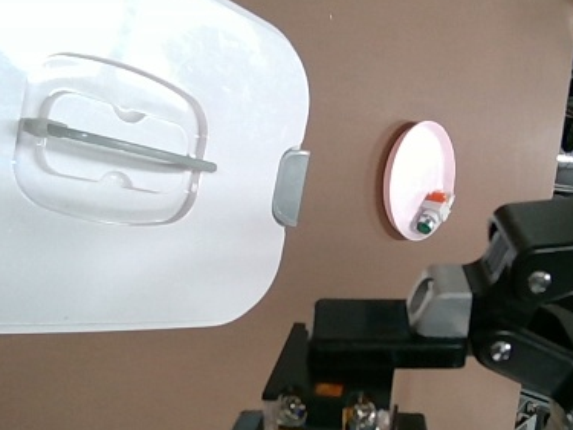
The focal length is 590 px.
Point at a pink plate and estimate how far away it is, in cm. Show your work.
Location: (419, 170)
Endpoints: (419, 123), (419, 239)
Apparent span = 239 - 123 = 116 px
Actual span ≈ 17.9 cm
Distance from the camera = focal length × actual span / apparent span = 590 × 17.9 / 116 = 91.0 cm
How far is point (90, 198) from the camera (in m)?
0.359
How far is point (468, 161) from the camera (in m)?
1.050
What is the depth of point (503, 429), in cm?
142.8
